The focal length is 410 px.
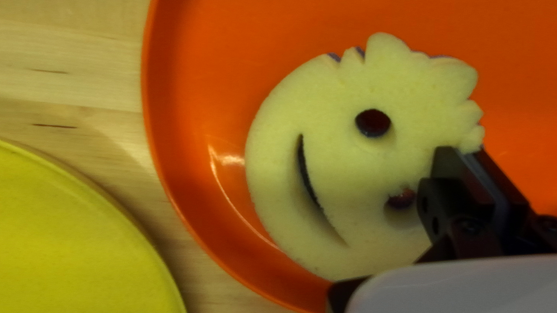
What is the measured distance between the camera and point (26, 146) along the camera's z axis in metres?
0.196

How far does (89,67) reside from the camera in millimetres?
196

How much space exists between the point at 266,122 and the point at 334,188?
40 millimetres

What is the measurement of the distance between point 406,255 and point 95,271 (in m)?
0.166

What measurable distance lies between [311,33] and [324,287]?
0.433 ft

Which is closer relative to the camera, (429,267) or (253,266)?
(429,267)

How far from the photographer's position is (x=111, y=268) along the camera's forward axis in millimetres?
225

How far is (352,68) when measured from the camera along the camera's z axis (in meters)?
0.153

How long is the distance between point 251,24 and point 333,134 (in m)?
0.066

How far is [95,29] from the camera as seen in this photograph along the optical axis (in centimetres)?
19.1

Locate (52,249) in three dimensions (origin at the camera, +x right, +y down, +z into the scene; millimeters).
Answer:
(-121, 50, 220)

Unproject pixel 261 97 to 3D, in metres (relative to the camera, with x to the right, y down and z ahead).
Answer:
(-0.008, -0.028, 0.197)

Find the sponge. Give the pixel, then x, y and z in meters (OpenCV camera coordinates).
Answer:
[327, 110], at (0.019, -0.018, 0.161)

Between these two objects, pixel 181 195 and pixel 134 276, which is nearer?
pixel 181 195

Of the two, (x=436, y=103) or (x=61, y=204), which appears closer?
(x=436, y=103)

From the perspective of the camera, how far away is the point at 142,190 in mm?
216

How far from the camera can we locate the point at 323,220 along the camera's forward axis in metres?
0.180

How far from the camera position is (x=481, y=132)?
145mm
